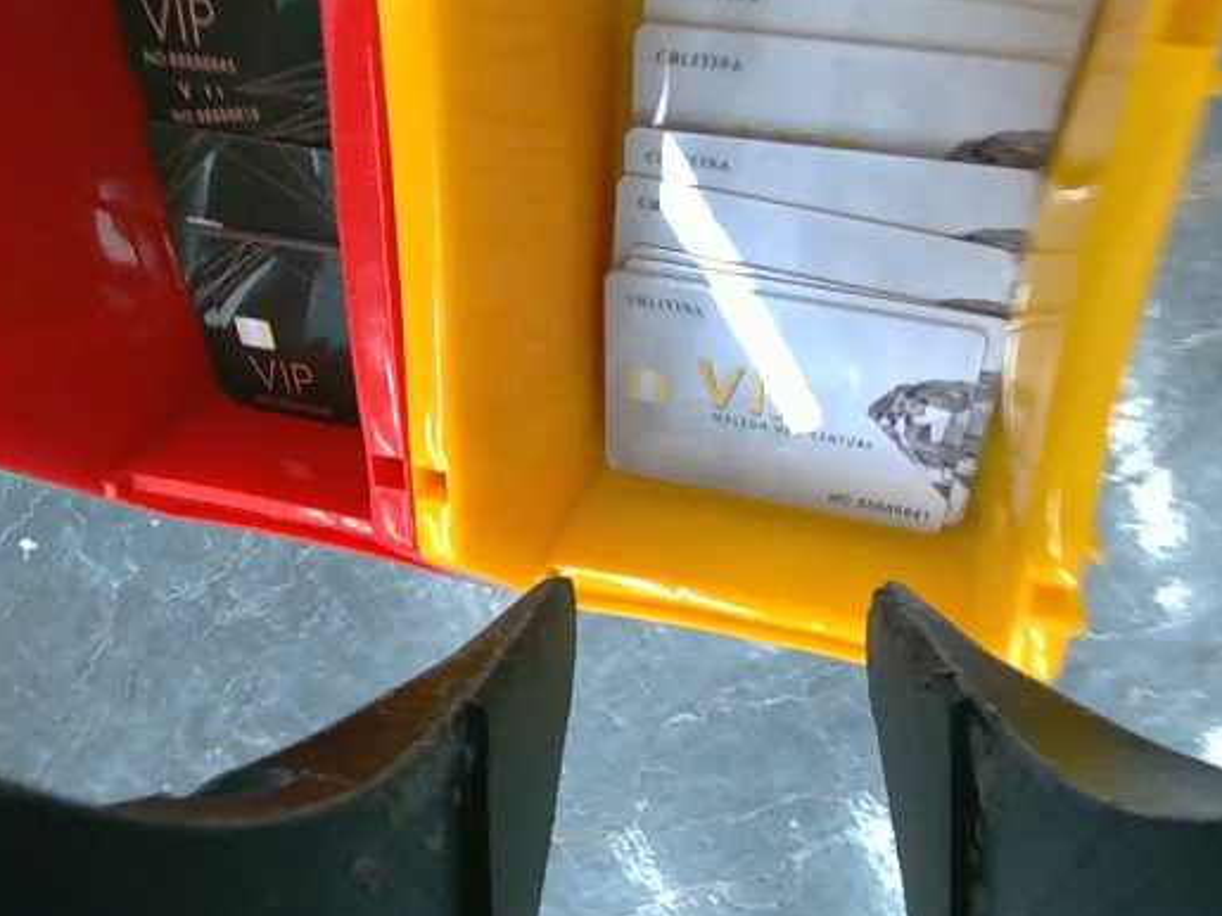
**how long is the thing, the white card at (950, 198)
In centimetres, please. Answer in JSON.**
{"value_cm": 8.6}

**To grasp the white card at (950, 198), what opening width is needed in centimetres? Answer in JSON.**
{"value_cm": 1.2}

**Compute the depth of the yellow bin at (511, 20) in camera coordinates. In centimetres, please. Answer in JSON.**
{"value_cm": 15.7}

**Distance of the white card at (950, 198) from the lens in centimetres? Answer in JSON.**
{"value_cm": 18.8}

